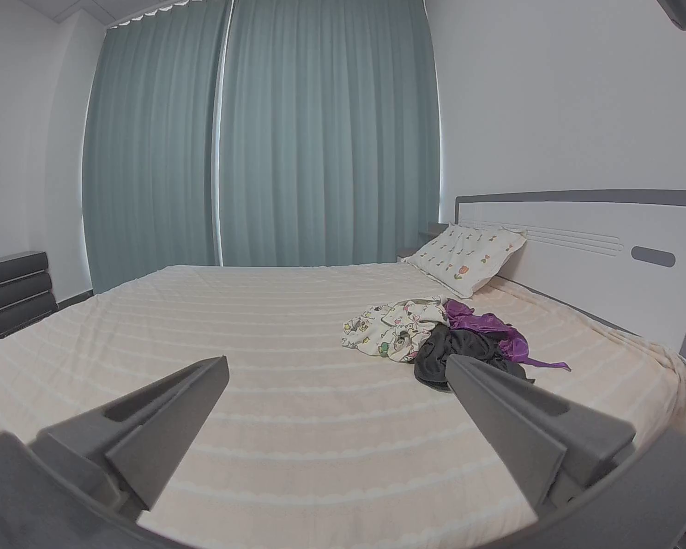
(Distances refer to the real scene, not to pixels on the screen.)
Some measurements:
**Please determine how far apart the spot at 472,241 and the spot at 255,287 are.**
112.1 centimeters

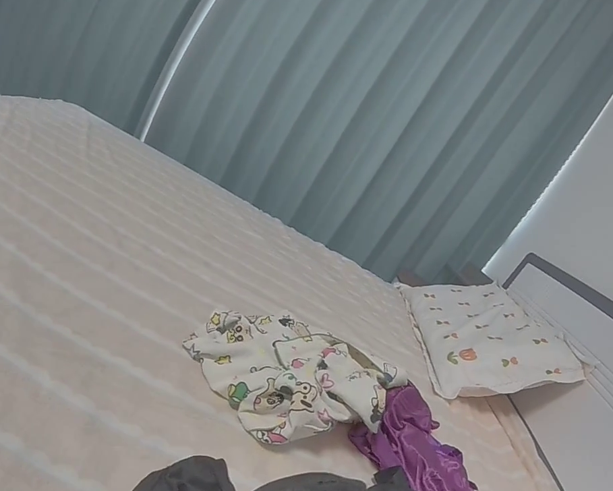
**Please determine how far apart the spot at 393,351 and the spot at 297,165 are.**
107.1 centimeters

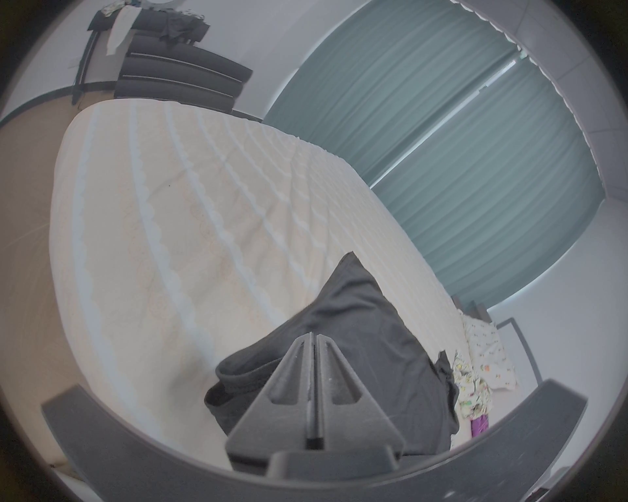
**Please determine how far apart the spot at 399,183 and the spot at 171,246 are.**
165.6 centimeters

